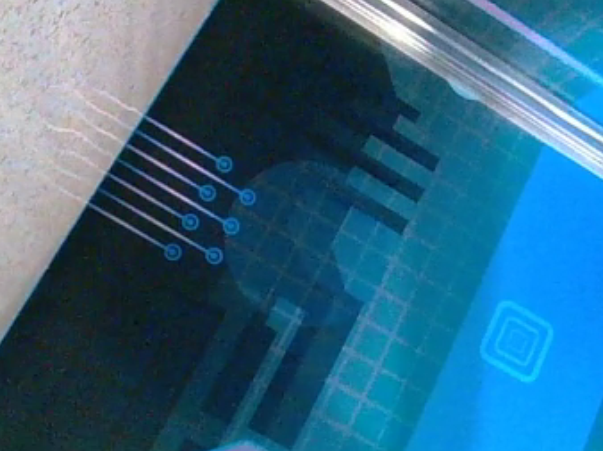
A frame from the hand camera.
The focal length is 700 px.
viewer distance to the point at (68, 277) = 0.675m
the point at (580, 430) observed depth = 0.784m
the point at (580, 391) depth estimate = 0.795m
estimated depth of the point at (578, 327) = 0.811m
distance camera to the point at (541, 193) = 0.836m
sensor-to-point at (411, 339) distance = 0.758m
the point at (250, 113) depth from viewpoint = 0.765m
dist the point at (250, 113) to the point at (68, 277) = 0.261m
